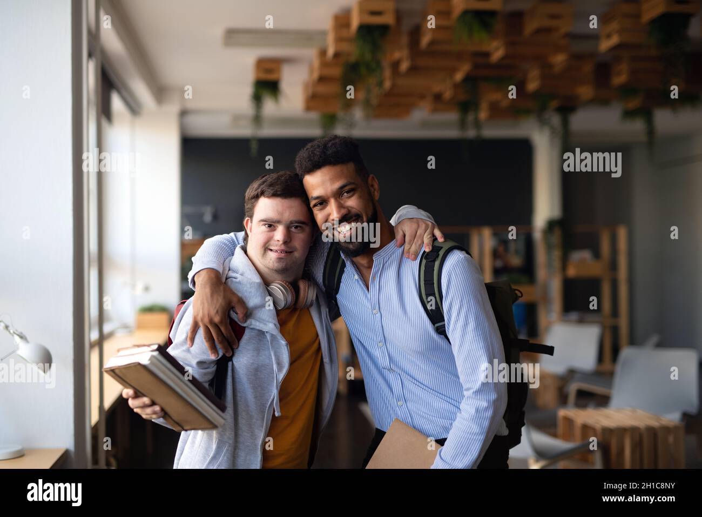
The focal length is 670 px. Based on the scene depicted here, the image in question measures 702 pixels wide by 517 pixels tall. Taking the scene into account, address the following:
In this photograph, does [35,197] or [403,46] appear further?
[403,46]

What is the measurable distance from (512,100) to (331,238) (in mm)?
5343

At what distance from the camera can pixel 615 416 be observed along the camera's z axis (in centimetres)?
461

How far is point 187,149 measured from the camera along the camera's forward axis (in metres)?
9.00

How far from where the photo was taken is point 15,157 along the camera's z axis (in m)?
2.69

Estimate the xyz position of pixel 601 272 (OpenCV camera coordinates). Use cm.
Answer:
(325, 19, 870)

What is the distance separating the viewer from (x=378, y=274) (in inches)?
76.7

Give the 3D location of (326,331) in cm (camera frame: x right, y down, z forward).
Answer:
(-7, 21, 196)

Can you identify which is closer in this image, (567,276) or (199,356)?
(199,356)

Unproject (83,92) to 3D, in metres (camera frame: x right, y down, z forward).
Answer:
(-1.12, -0.70, 2.81)

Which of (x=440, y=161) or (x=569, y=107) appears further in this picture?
(x=440, y=161)

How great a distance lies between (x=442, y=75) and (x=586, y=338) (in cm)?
323

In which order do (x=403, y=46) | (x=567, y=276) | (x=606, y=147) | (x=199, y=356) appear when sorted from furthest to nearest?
(x=606, y=147)
(x=567, y=276)
(x=403, y=46)
(x=199, y=356)

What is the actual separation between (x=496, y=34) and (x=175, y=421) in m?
4.13

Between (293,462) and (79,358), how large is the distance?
52.4 inches

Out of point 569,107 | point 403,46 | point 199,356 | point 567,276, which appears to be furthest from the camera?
point 567,276

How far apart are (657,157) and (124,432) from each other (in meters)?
8.68

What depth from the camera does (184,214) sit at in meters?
8.86

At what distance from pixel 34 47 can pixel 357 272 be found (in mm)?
1726

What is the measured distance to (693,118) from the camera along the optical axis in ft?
29.0

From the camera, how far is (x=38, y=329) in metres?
2.73

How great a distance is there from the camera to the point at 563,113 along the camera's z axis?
6.90m

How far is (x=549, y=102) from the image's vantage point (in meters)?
6.66
